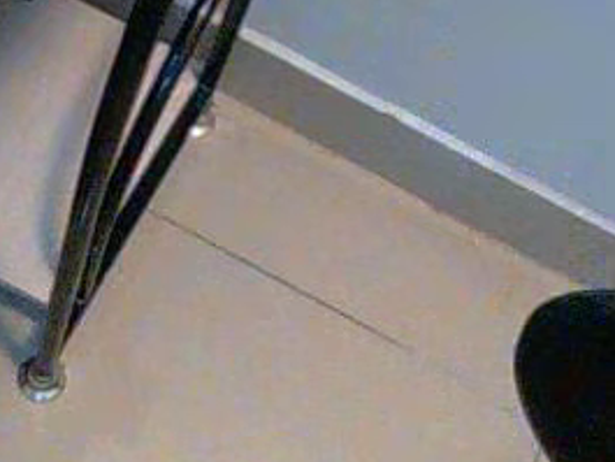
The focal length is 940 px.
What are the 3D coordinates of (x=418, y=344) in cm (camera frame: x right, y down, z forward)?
(11.0, 11.5, 97.9)

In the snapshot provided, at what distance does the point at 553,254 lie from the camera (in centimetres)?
108.1

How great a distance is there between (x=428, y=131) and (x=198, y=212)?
0.255 meters

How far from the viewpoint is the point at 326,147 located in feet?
3.528

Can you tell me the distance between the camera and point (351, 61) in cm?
98.3

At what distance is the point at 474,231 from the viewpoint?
1.071m

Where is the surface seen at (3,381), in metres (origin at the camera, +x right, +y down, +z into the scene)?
(-0.283, 0.142, 0.847)

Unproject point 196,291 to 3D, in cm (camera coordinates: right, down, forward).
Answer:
(-11.3, 6.1, 94.2)

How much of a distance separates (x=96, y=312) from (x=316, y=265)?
0.776 feet

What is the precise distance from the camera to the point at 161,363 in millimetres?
897

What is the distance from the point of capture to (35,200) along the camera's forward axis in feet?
2.774

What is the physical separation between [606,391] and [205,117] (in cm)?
97.6

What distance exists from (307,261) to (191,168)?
0.525ft

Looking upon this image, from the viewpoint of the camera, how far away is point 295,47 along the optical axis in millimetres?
997

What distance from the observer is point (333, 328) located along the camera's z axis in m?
0.962

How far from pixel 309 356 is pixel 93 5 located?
43.9cm

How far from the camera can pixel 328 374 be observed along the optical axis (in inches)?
36.91

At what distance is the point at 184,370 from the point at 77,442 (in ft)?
0.408
